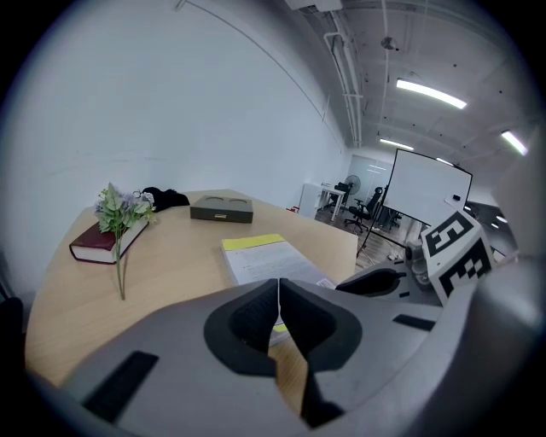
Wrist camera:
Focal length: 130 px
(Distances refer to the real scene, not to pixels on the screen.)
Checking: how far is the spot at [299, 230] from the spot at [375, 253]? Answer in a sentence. A string stretched from the spot at [299, 230] to the spot at [375, 253] would measure 2.29 meters.
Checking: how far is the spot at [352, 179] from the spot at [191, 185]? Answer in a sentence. A string stretched from the spot at [352, 179] to the spot at [191, 185] would measure 4.86 meters.
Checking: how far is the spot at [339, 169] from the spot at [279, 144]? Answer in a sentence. A string stretched from the spot at [339, 169] to the spot at [279, 144] would measure 3.87 meters.
